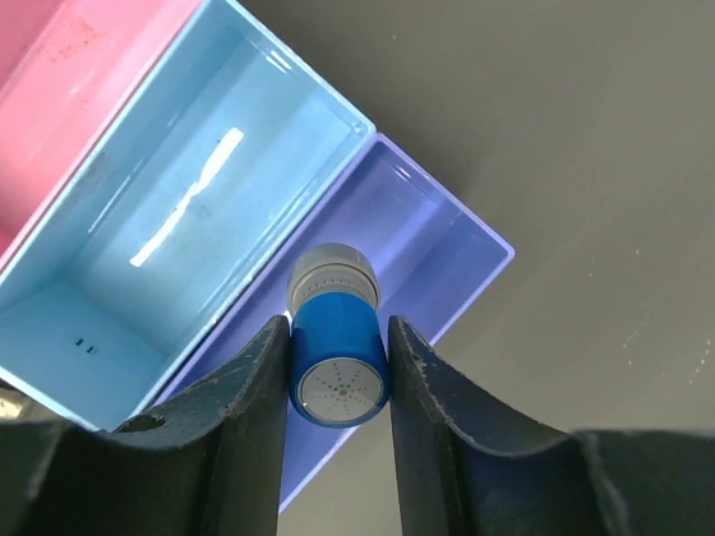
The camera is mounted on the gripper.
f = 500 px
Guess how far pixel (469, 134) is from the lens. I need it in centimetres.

25.6 cm, roughly.

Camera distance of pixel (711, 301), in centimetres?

Estimated at 29.1 cm.

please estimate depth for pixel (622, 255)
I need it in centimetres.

The camera is 27.9 cm from pixel (622, 255).

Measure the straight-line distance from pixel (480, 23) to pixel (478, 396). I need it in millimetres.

Around 213 mm.

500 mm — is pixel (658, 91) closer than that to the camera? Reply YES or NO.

YES

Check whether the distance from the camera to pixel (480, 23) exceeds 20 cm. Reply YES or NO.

YES

